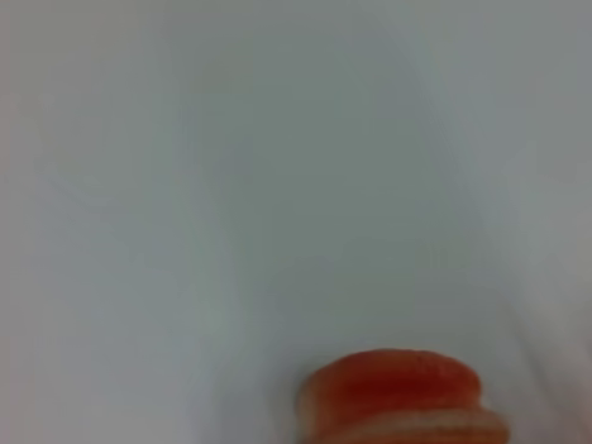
Is pixel (x=457, y=172) more remote from the camera than pixel (x=23, y=349)? (Y/N) -> Y.
So which is further, pixel (x=162, y=9) or pixel (x=128, y=151)? -> Pixel (x=162, y=9).
Depth of pixel (x=587, y=173) from the viewer? -> 32.4 cm.
Pixel (x=162, y=9) and pixel (x=510, y=134): distance? -> 14.6 cm.
Give the depth of pixel (x=257, y=13) relative to the camera. -> 30.4 cm.
Give me the depth of pixel (x=510, y=134). -> 32.0 cm.
